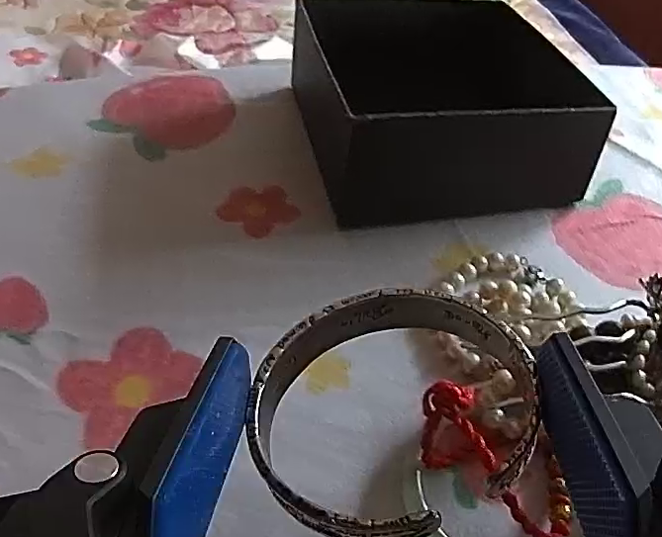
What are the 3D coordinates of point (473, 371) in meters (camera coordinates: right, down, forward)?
(0.050, 0.037, 0.209)

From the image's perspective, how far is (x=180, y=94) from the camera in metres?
0.333

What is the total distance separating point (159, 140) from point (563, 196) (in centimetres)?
20.5

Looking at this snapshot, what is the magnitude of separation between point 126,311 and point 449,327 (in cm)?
13.8

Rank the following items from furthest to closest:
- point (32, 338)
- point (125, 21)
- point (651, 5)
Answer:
point (651, 5) → point (125, 21) → point (32, 338)

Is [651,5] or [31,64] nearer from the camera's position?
[31,64]

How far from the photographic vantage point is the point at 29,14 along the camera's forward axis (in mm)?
987

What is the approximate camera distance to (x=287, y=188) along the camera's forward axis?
28.0 centimetres

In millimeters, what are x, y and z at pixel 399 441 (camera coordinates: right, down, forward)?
(21, 57, 193)

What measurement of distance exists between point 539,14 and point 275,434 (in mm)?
1223

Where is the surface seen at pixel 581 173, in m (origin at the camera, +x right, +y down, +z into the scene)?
(0.119, -0.044, 0.271)

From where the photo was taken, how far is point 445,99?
34.4cm

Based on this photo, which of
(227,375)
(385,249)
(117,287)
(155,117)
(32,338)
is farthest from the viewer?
(155,117)

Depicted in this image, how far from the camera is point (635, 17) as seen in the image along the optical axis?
5.169 feet

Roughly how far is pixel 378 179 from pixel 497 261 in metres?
0.061

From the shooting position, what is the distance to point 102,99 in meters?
0.325

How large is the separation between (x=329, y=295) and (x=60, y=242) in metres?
0.118

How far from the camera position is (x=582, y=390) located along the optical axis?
9.3 cm

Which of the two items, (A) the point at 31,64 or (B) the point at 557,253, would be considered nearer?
(B) the point at 557,253

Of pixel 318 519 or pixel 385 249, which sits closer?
pixel 318 519

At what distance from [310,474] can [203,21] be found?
1.016 metres

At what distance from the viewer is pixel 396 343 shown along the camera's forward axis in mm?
222

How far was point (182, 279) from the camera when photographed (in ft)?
0.778
